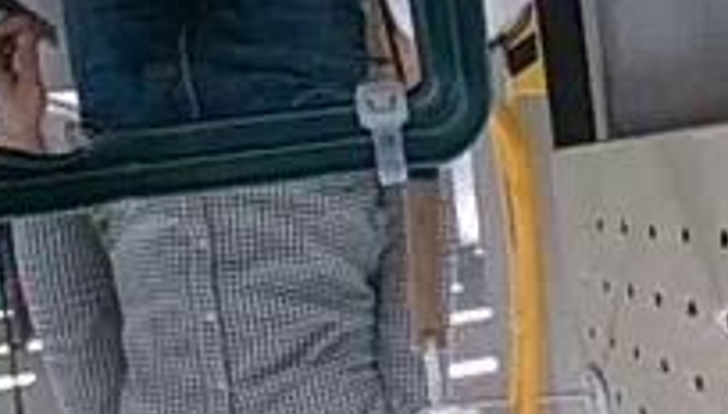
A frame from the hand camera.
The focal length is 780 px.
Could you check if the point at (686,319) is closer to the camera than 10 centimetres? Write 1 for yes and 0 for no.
0

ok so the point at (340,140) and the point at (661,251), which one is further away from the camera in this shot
the point at (661,251)

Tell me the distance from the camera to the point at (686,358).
28.9 centimetres

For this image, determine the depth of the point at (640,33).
36.7 centimetres

